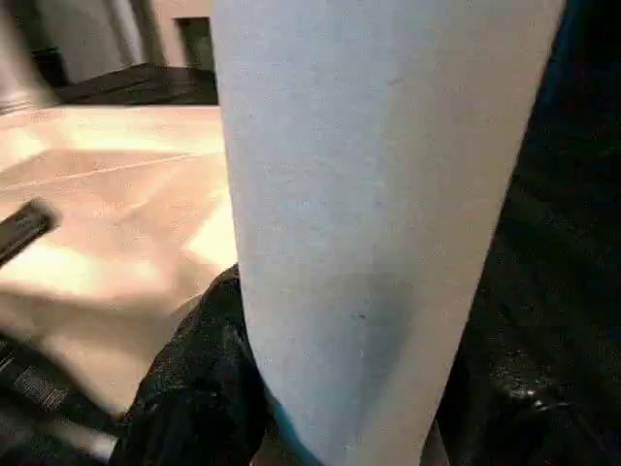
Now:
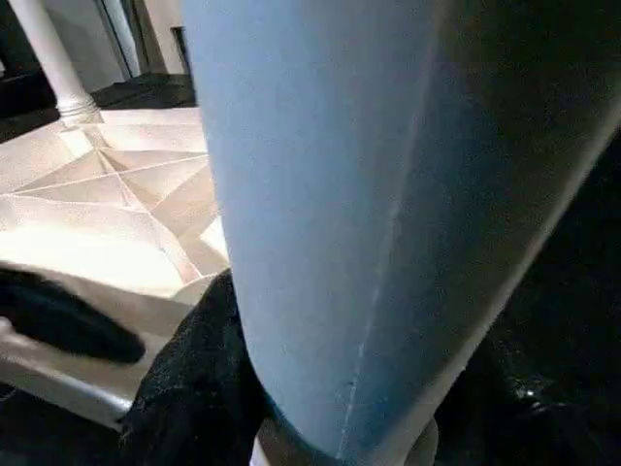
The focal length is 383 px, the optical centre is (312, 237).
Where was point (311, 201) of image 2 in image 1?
out of view
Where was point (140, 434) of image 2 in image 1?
on the gripper
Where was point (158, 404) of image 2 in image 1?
on the gripper
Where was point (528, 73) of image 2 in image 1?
out of view
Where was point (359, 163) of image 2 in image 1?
out of view
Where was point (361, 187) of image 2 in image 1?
out of view
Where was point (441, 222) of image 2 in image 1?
out of view
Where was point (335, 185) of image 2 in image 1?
out of view
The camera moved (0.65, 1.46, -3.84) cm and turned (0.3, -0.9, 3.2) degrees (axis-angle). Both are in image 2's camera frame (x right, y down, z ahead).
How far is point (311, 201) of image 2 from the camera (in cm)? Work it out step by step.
Same point in image 1: out of view, so can't triangulate
Estimated depth ~ 4.5 cm
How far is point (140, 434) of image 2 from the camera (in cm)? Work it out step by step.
Same point in image 1: it moves with the camera, so can't triangulate
Estimated depth ~ 6.0 cm
